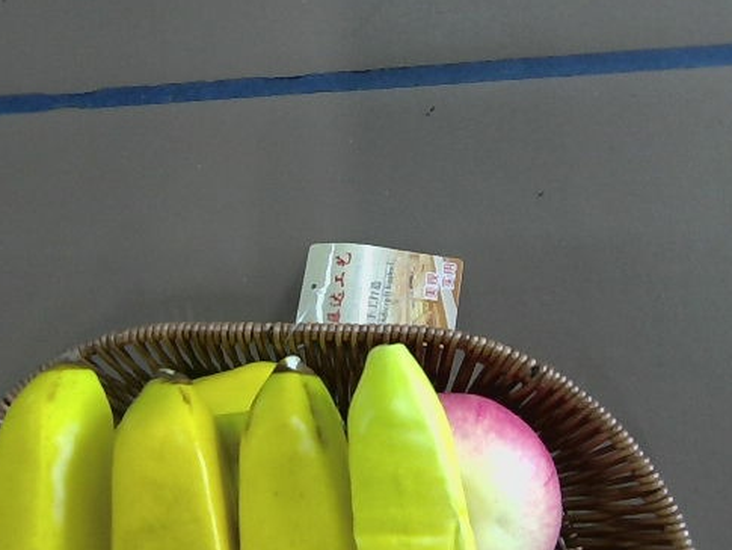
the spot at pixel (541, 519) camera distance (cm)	23.2
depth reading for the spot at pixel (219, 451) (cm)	23.1
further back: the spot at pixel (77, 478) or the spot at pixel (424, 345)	spot at pixel (424, 345)
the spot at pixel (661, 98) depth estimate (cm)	31.5
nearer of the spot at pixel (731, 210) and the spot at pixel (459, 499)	spot at pixel (459, 499)
